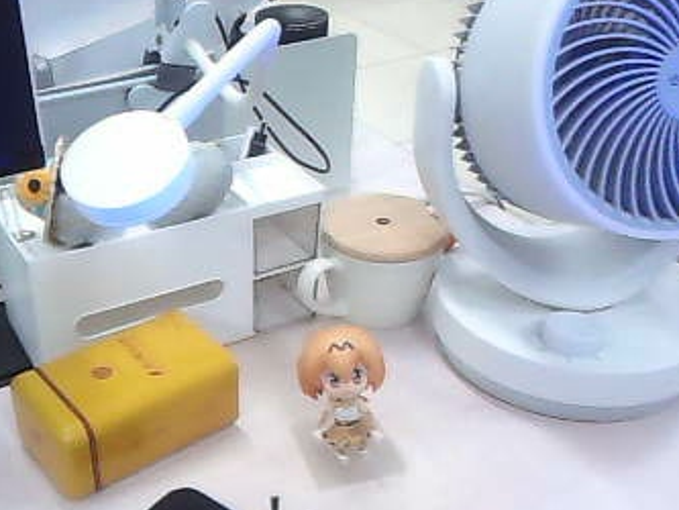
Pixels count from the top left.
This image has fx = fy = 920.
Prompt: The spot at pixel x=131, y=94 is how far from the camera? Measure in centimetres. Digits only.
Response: 77.7

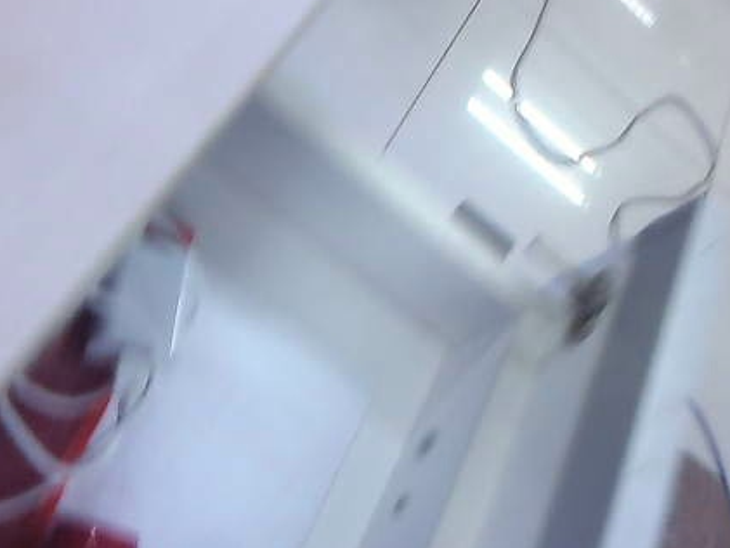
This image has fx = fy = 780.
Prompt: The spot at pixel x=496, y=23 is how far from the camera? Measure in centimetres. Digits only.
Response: 146.9

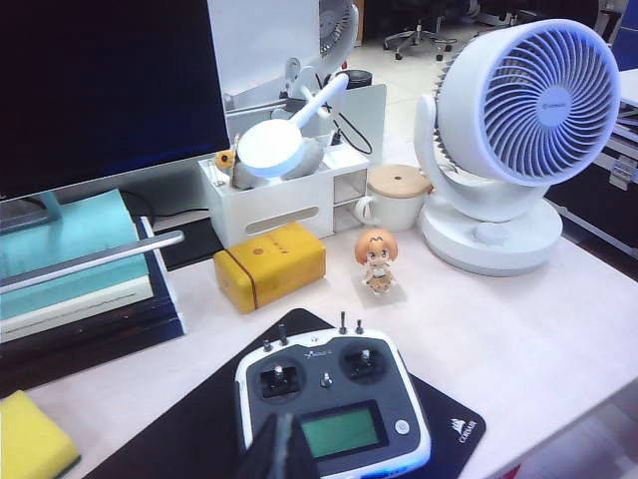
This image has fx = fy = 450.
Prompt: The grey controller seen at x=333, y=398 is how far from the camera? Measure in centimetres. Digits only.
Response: 43.6

